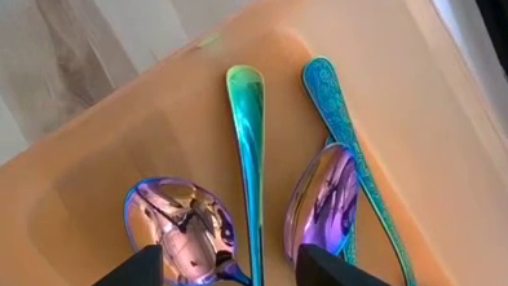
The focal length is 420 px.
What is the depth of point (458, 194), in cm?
25.3
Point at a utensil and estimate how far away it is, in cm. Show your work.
Location: (179, 218)
Edge pixels: (127, 232), (234, 232)
Size in the image = 234 - 127 = 107 px
True size: about 4.4 cm
Distance from the camera = focal length * true size / size in the image = 420 * 4.4 / 107 = 17.3 cm
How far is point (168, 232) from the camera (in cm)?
16.5
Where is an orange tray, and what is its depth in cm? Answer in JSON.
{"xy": [40, 231], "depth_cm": 18.0}
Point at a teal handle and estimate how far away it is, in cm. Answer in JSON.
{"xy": [322, 86], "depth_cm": 21.6}
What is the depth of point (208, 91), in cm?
20.5
